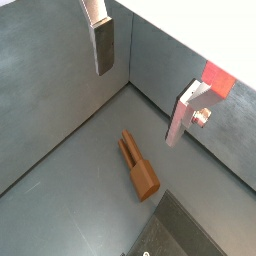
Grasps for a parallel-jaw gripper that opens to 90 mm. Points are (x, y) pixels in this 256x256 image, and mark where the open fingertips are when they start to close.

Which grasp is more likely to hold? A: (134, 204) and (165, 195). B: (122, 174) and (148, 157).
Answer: B

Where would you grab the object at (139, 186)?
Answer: [[121, 173], [149, 156]]

